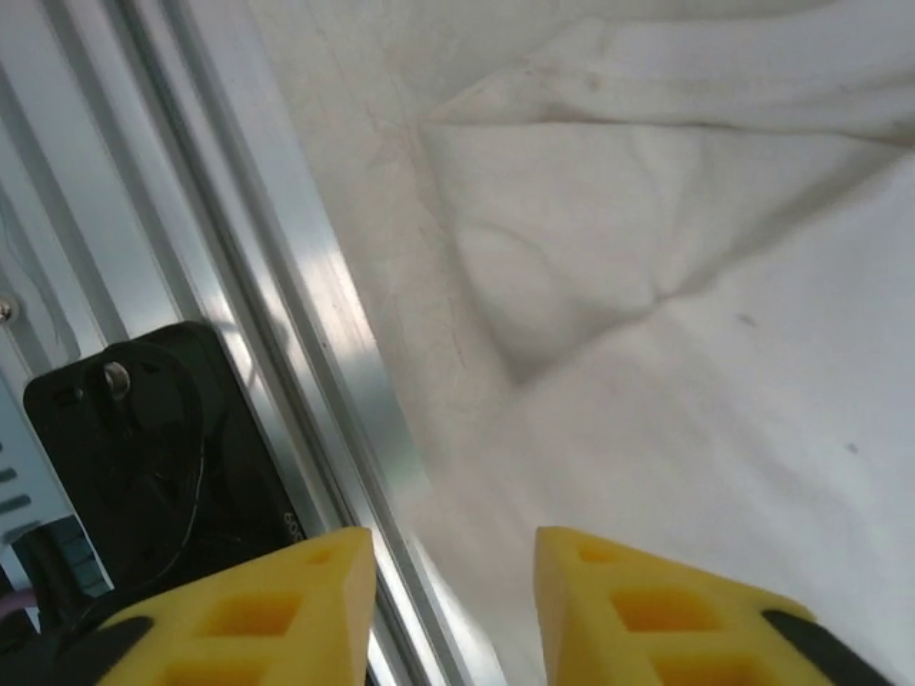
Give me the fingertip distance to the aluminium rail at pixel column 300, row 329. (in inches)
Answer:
4.5 inches
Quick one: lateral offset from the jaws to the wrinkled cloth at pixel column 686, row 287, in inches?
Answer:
2.9 inches to the right
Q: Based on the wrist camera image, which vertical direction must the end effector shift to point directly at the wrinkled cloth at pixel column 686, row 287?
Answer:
up
